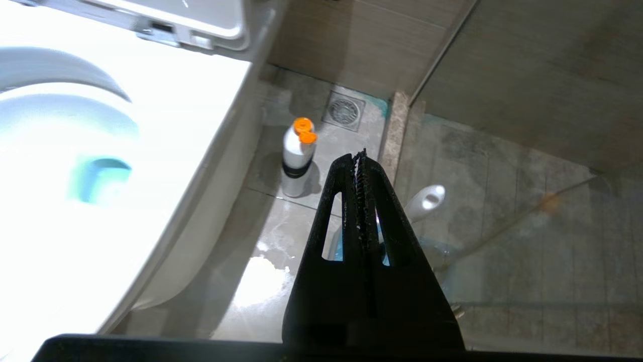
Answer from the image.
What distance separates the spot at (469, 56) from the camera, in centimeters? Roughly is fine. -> 67 cm
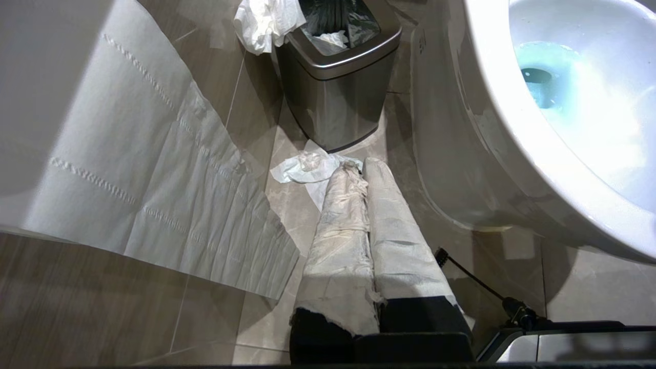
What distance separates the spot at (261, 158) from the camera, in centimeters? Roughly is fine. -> 74 cm
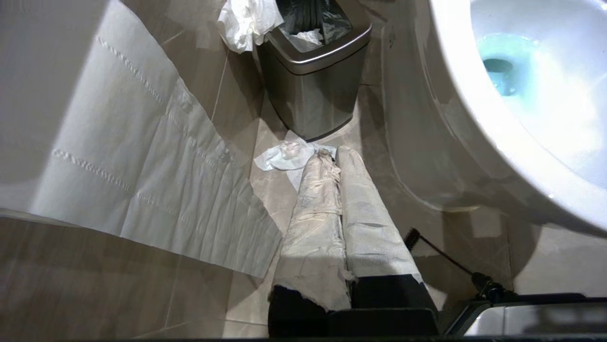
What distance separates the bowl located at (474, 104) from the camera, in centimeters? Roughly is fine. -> 34 cm
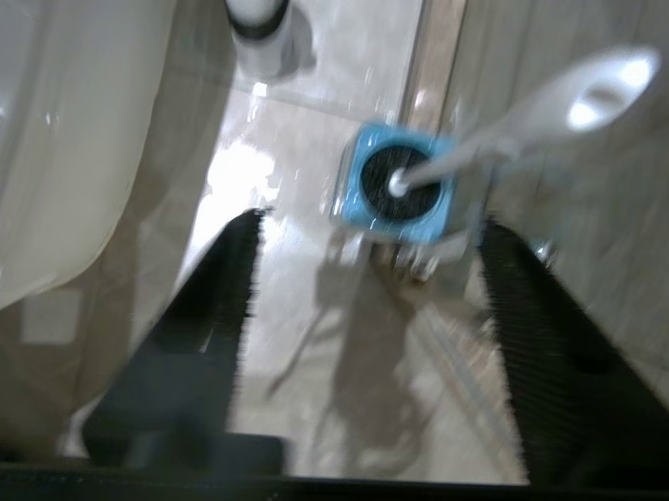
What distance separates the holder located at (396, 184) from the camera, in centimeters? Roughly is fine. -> 44 cm
